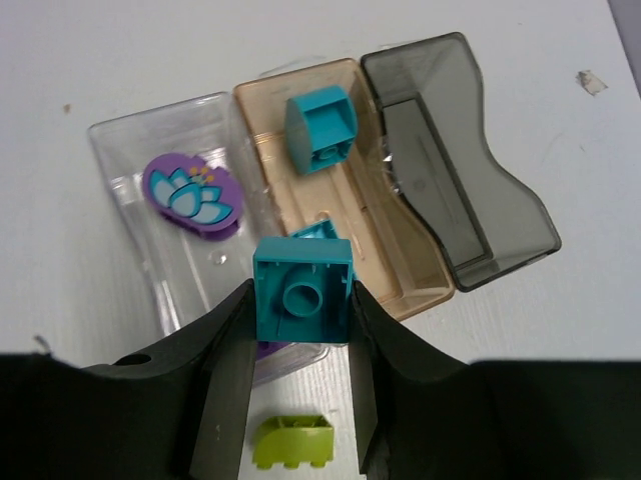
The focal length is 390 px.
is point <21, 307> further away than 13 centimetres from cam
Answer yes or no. yes
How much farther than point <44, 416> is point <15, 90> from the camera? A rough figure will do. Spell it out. twenty-three centimetres
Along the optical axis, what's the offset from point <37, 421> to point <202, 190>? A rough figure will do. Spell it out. twenty-one centimetres
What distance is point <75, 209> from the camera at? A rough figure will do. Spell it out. twenty-six centimetres
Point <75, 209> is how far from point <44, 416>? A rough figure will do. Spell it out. twenty-six centimetres
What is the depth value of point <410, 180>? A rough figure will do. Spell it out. thirty-one centimetres
